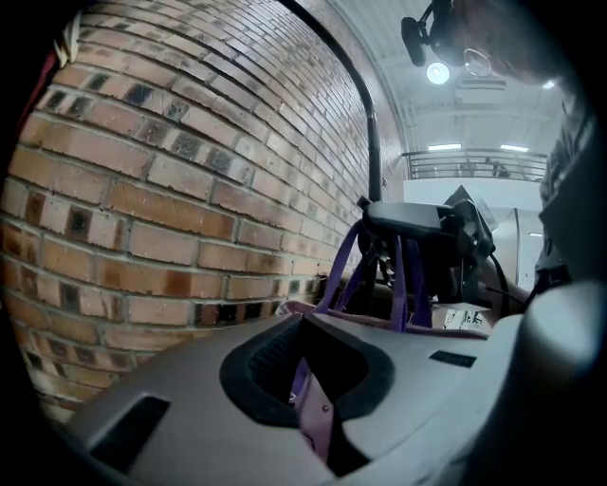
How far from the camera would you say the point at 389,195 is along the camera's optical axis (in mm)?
1433

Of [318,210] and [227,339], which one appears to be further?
[318,210]

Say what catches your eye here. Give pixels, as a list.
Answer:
- straps (403, 284)

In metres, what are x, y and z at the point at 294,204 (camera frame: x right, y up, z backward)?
(-0.028, 0.107, -0.396)

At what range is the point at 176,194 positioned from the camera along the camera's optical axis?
0.19 metres

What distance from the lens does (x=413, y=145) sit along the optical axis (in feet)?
11.09

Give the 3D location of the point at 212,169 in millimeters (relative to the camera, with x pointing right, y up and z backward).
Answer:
(-175, 140, -231)

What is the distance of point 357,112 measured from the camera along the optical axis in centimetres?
72.8

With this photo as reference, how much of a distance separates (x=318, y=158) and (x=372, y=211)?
418mm

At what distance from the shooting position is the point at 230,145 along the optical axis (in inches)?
9.77

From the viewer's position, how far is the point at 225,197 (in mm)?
257

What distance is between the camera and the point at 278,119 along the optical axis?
321mm

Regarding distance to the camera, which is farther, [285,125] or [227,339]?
[285,125]

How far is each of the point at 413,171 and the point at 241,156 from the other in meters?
4.42

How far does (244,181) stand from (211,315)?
11.47 inches

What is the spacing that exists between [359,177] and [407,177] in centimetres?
353.5

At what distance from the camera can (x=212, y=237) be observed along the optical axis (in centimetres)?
24.7

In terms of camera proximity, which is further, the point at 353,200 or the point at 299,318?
the point at 353,200
